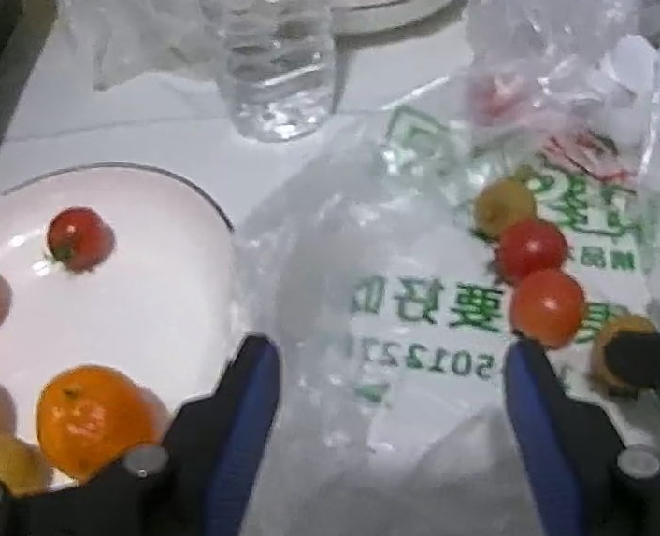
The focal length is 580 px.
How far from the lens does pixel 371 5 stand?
0.339 metres

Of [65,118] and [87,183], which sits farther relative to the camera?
[65,118]

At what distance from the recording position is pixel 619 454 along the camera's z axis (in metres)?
0.072

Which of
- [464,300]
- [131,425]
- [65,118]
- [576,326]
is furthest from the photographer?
[65,118]

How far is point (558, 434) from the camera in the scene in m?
0.081

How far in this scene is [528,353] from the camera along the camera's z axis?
10.5cm

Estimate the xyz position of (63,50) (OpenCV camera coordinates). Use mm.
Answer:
(-241, -184, 442)

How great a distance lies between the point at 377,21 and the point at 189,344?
0.812ft

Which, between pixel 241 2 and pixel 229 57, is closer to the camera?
pixel 241 2

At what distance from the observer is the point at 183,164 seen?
1.006ft

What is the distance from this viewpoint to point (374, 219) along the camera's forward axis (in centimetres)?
23.2

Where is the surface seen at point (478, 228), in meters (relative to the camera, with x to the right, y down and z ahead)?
(0.064, -0.017, 0.243)

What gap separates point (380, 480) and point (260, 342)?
87 mm

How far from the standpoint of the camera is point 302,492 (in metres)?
0.177

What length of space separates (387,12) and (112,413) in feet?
0.974

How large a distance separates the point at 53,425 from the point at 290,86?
0.203 metres

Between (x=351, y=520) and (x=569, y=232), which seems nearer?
(x=351, y=520)

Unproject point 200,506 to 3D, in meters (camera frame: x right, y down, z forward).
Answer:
(-0.019, 0.034, 0.076)

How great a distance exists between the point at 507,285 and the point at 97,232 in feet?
0.588

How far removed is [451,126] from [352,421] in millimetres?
146

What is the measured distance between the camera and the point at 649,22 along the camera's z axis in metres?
0.236

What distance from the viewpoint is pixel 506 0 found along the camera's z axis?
0.812ft

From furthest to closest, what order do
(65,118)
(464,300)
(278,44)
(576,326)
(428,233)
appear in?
1. (65,118)
2. (278,44)
3. (428,233)
4. (464,300)
5. (576,326)
